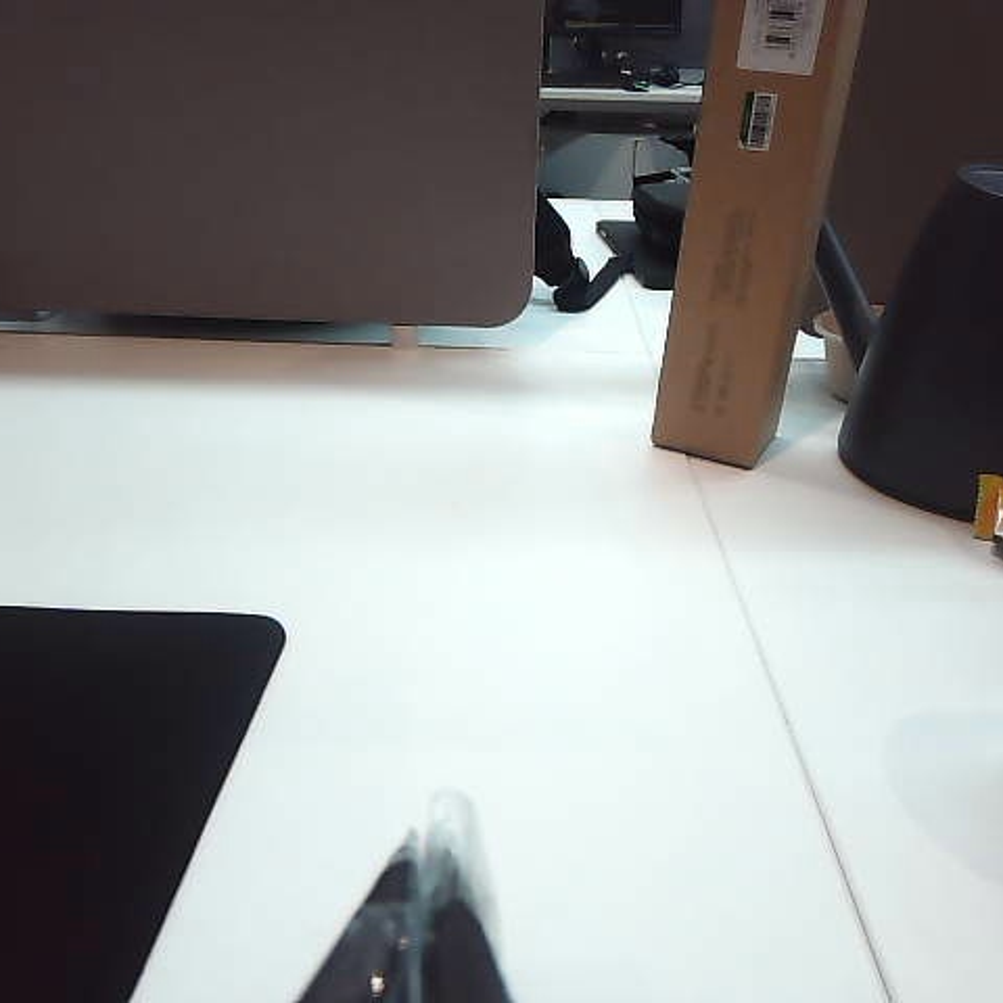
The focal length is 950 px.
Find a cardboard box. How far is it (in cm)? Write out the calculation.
Position in the image: (782, 53)
Edges: (688, 216), (816, 235)
Span in the image = √((816 - 688)² + (235 - 216)²) = 129 px
Actual span ≈ 7.1 cm
Distance = focal length · actual span / span in the image = 950 · 7.1 / 129 = 52.3 cm
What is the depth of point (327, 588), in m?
0.45
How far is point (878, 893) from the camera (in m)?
0.30
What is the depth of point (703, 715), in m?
0.37
